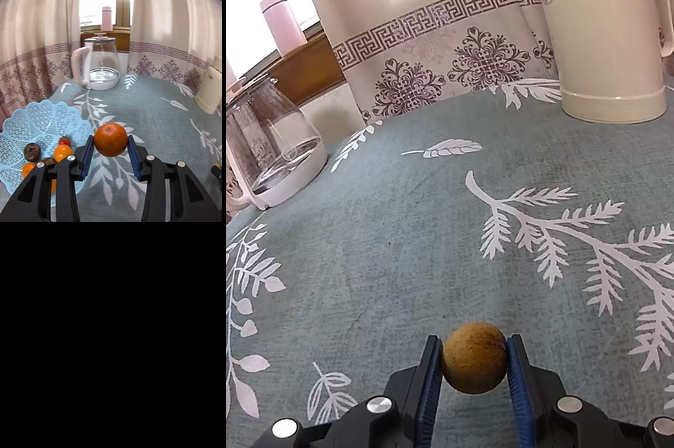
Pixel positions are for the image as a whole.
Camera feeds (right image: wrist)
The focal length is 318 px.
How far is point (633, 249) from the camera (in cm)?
16.5
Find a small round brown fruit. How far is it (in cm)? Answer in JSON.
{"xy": [474, 359], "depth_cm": 10.7}
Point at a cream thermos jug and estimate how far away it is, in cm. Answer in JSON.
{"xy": [606, 27], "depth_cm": 21.7}
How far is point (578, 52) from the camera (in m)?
0.25
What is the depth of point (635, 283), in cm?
14.9
